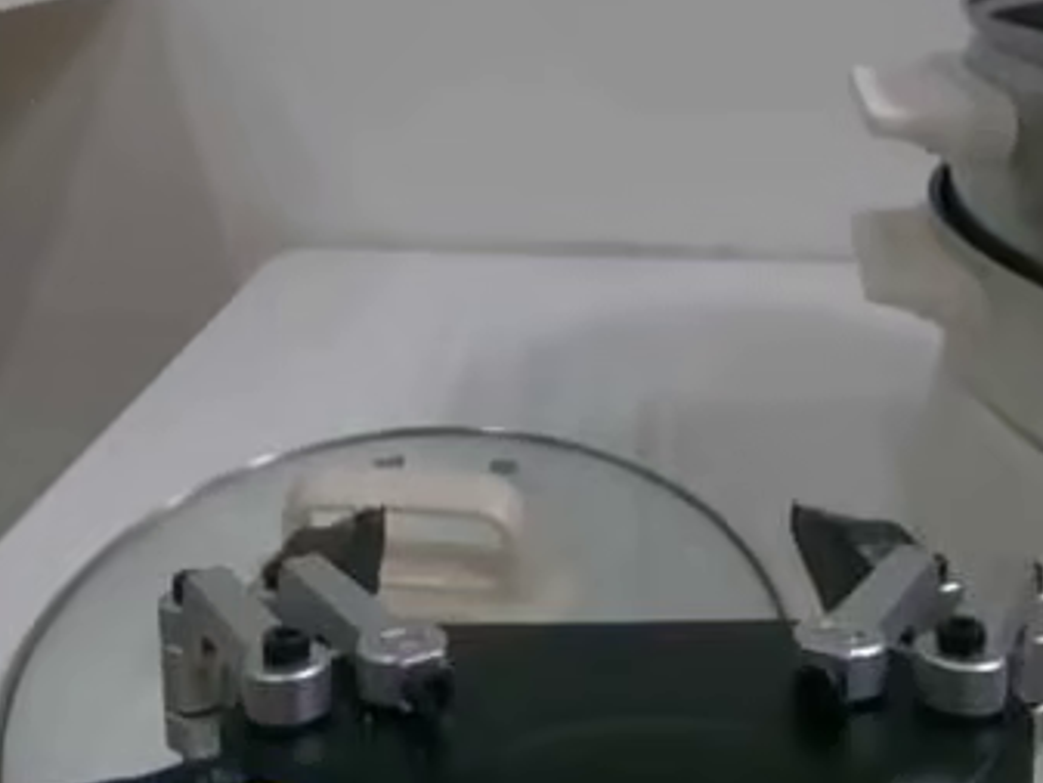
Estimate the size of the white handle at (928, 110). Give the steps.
Physical size ≈ 4.4 cm
Endpoints: (864, 116), (1009, 104)
Size in pixels = √((1009 - 864)² + (116 - 104)²) = 145 px
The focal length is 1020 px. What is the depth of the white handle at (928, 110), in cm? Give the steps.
Depth = focal length · physical size / size in pixels = 1020 · 4.4 / 145 = 31.0 cm
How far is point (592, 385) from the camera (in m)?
0.563
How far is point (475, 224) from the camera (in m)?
0.747
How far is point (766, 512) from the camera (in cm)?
45.2
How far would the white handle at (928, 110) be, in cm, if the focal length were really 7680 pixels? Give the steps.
Depth = focal length · physical size / size in pixels = 7680 · 4.4 / 145 = 233.0 cm
